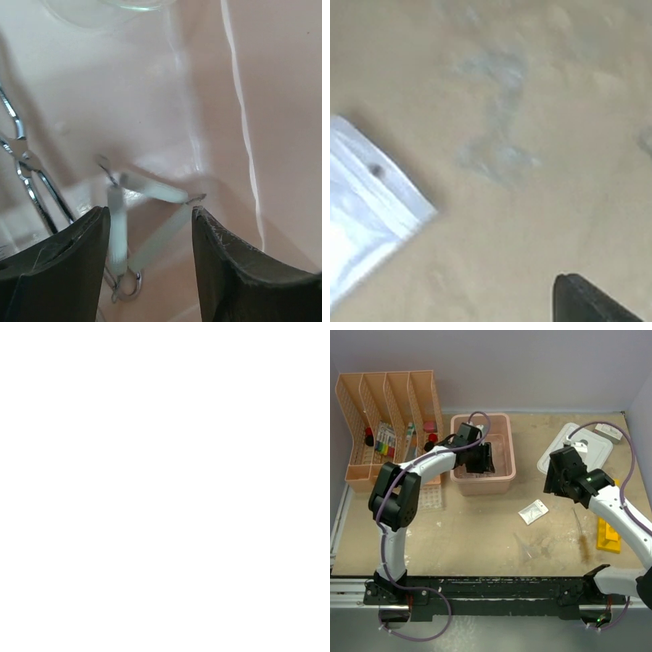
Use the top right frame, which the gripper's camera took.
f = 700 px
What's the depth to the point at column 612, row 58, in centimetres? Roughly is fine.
30
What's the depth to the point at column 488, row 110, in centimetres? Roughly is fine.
30
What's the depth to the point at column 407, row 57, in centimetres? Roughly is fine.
29
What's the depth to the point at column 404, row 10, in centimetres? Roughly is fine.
29
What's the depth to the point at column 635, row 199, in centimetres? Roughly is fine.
30
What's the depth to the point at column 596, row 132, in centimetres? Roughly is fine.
30
